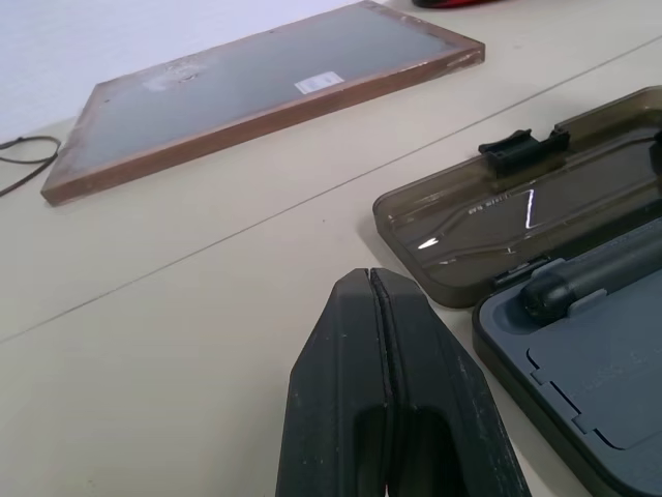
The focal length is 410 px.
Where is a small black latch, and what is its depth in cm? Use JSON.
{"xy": [509, 155], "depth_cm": 21.4}
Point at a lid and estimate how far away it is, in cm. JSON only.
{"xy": [532, 202], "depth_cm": 19.8}
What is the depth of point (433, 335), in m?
0.069
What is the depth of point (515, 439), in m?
0.125
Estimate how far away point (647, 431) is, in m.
0.109
